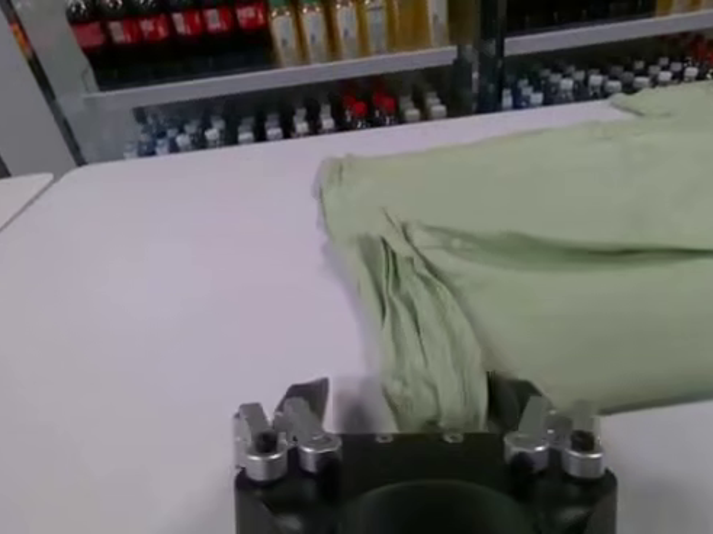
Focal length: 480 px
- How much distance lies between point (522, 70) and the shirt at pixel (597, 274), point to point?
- 129cm
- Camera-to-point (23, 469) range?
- 23cm
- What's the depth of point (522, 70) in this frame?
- 139cm
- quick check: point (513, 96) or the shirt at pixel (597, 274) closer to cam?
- The shirt at pixel (597, 274)
